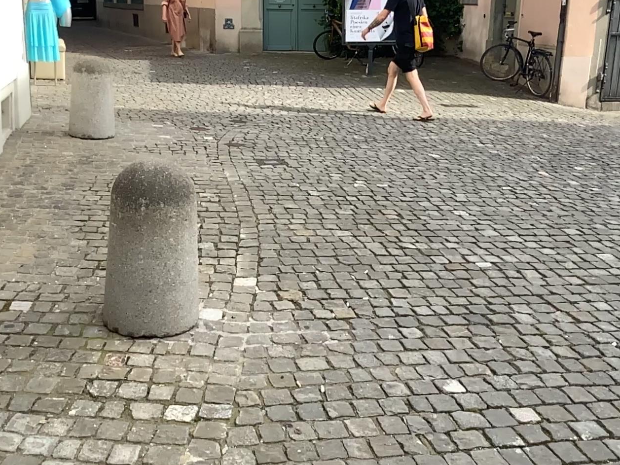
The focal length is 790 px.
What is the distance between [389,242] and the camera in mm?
4528

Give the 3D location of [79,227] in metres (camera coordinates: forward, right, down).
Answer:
(4.40, -1.30, -0.03)

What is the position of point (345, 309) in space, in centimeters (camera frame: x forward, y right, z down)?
(355, 16, 34)

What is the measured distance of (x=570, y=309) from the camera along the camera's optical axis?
3.76 meters

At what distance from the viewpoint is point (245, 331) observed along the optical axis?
3.25 m

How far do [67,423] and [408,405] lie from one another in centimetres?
114

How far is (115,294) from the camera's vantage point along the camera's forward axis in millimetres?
3121

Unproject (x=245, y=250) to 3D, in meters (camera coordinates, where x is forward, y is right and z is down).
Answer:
(4.24, -0.35, 0.09)

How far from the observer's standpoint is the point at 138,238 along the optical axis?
302cm

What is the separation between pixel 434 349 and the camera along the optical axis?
321 cm

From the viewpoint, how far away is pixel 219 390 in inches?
109

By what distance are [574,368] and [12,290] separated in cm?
240

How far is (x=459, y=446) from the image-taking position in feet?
8.39

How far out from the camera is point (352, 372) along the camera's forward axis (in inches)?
117
